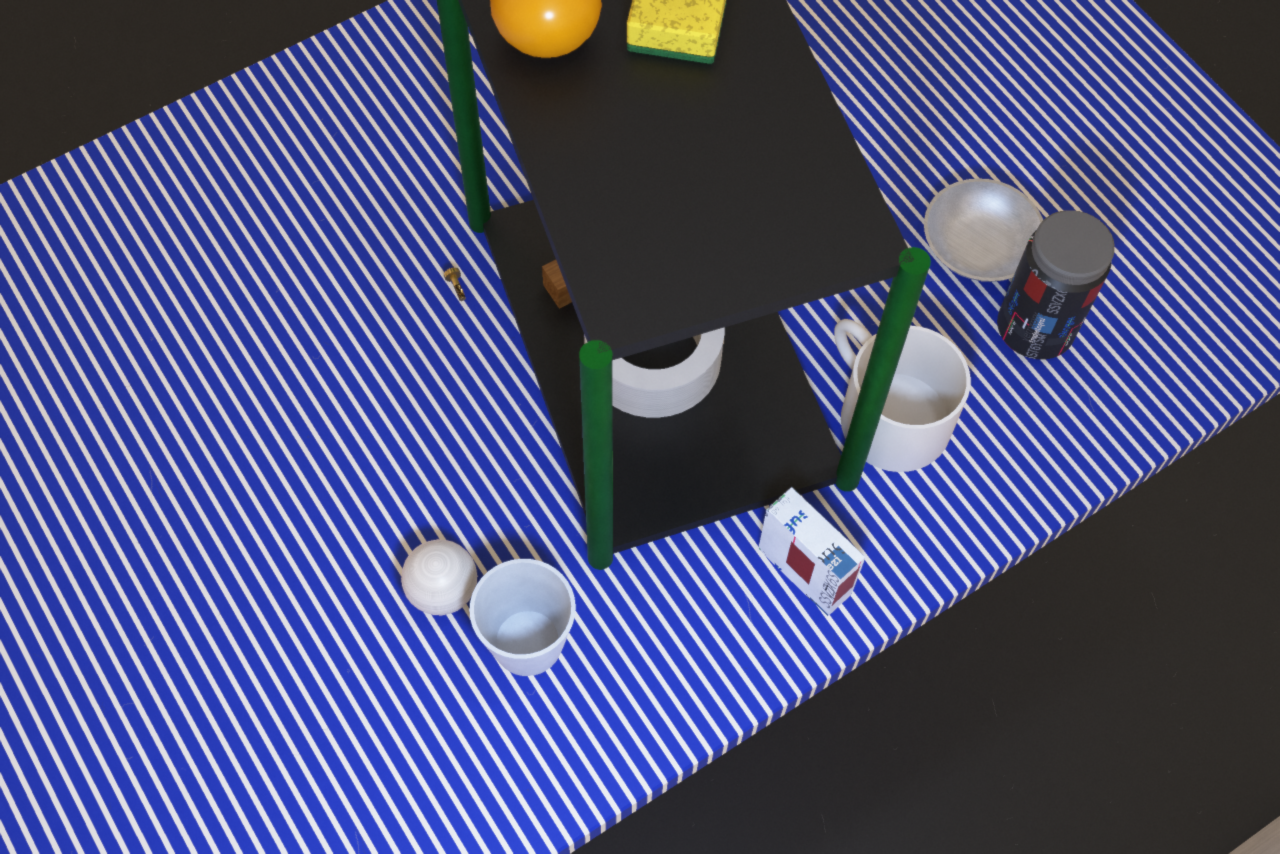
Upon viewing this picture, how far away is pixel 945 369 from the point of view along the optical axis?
128.3 cm

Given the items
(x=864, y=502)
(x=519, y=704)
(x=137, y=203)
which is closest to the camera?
(x=519, y=704)

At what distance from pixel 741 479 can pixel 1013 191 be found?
0.36 meters

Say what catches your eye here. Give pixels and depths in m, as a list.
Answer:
- jar (1055, 284): 1.237 m
- bowl (980, 228): 1.391 m

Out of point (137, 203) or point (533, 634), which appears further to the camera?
point (137, 203)

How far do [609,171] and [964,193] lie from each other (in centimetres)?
47.7

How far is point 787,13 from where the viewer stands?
108.0 cm

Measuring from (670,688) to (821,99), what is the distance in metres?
0.45

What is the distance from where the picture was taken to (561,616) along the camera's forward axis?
3.934 feet

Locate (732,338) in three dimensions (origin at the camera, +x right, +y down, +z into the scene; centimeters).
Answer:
(7.6, -7.3, 132.8)

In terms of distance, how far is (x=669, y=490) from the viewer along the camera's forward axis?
1.27 meters

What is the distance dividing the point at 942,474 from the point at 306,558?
1.663 ft

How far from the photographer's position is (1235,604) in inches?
83.58

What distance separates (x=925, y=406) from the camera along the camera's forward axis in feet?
4.31

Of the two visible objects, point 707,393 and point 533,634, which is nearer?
point 533,634

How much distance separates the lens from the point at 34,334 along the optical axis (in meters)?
1.34

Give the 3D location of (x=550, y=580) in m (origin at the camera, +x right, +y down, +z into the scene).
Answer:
(-0.066, 0.112, 1.181)

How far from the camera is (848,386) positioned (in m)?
1.27
